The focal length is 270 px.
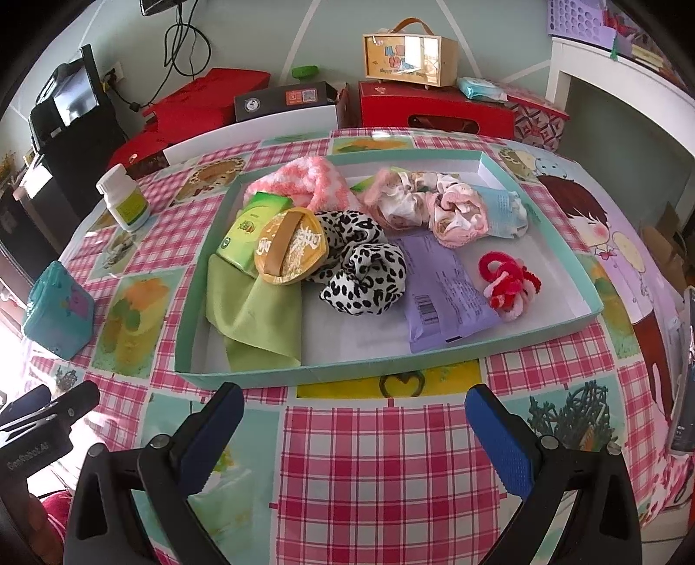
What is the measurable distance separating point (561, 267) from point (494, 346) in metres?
0.116

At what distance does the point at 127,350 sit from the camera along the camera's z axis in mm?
179

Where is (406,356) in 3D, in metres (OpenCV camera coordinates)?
(0.027, 0.025, 0.129)

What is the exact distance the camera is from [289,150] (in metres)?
0.339

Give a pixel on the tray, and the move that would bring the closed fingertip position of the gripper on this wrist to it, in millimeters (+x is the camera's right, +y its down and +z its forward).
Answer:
(243,374), offset (-59, 0, 1)

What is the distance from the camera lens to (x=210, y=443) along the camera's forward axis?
7.1 cm

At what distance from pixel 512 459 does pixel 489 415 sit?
2.1 cm

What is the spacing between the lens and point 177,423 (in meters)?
0.142

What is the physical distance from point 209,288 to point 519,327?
0.731 ft

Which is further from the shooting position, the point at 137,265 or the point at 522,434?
the point at 137,265

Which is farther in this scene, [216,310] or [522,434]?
[216,310]

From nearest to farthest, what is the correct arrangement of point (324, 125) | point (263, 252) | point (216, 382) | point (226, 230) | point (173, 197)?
point (216, 382) → point (263, 252) → point (226, 230) → point (173, 197) → point (324, 125)

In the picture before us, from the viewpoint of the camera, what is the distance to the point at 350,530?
10.3 centimetres

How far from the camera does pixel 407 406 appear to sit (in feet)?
0.465

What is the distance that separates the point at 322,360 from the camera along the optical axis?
159 mm

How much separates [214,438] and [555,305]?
8.98 inches

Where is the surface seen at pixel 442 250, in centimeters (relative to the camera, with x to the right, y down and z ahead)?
(6.4, -4.0, 17.8)

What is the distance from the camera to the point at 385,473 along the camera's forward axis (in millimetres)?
121
